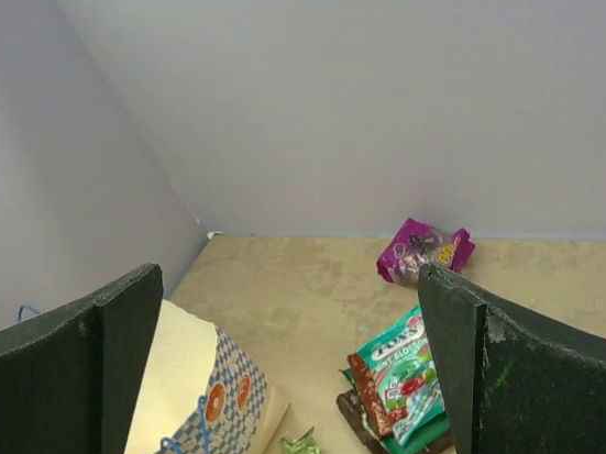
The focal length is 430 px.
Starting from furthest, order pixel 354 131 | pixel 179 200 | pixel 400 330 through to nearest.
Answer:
pixel 179 200, pixel 354 131, pixel 400 330

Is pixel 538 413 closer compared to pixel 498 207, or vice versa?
pixel 538 413

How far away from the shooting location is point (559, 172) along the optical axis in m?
0.736

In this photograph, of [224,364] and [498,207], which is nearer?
[224,364]

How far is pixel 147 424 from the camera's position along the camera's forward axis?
0.496 meters

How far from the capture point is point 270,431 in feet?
2.199

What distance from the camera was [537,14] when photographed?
58.7 cm

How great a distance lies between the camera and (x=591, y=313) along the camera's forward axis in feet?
2.259

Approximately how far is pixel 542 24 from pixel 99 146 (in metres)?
0.882

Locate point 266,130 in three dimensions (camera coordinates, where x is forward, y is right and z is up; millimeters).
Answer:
(911, -77, 204)

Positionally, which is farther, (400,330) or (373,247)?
(373,247)

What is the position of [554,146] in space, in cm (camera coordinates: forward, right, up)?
(70.9, 41.2, 13.1)

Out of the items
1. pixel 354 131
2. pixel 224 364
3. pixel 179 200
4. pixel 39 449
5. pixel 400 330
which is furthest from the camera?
pixel 179 200

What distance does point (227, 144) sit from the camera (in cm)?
98.3

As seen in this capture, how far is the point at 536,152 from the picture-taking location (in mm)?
727

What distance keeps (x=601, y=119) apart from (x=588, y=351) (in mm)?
727

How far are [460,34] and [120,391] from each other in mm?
685

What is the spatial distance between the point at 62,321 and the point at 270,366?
78.2cm

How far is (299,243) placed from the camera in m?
1.071

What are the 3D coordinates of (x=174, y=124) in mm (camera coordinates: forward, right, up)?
(1003, -302, 240)

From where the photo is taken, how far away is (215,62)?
2.744 ft

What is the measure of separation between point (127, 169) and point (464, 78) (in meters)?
0.772

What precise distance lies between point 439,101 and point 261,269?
1.834 ft
